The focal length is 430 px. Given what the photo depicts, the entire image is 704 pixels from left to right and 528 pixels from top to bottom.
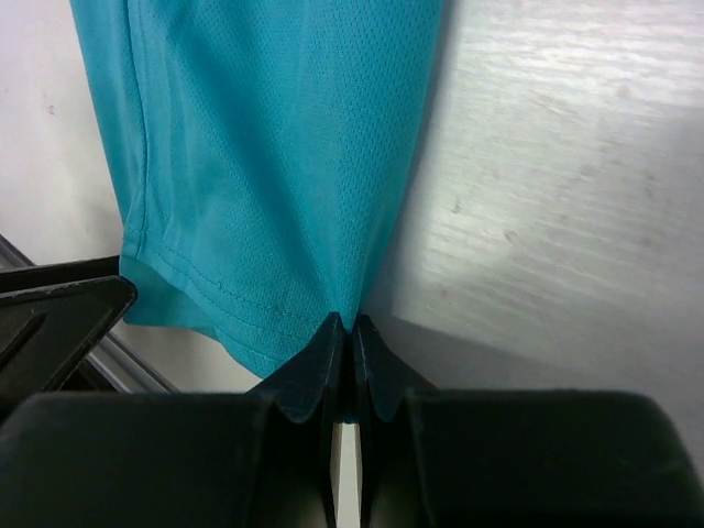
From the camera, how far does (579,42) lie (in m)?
0.093

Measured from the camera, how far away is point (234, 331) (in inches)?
6.76

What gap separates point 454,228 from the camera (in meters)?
0.121

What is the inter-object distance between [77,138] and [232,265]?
0.586 feet

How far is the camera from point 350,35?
0.117m

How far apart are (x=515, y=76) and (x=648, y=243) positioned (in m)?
0.049

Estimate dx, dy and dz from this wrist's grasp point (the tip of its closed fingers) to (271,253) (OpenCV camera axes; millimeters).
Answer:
(-25, -22, 5)

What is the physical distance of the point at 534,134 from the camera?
4.04 inches

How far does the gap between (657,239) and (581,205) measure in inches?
0.66

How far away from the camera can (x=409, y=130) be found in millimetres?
118

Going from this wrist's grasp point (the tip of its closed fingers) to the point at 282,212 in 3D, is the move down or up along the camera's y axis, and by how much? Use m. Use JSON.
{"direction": "up", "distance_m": 0.036}

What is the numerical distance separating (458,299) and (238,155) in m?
0.091

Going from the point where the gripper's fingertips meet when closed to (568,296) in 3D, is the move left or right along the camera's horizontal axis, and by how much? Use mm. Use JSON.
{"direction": "right", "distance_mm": 56}

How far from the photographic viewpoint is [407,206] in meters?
0.129

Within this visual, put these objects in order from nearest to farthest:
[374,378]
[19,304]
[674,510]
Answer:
[674,510], [374,378], [19,304]

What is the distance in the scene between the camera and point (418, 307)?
0.440 feet

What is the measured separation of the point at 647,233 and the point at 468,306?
0.155 feet

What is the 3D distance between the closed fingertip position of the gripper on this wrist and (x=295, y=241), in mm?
31

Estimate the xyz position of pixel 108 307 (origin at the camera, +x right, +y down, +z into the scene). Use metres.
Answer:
(-0.105, 0.020, 0.187)

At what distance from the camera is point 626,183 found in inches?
3.66

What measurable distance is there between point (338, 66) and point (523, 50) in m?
0.049

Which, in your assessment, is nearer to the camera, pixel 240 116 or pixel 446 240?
pixel 446 240

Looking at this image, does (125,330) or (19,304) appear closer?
(19,304)

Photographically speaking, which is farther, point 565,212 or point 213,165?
point 213,165

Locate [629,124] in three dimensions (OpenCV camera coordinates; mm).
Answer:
(59, -29, 91)

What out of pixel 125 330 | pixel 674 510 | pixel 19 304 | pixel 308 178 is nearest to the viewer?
pixel 674 510

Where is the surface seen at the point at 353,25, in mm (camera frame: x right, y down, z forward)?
(1, -64, 116)
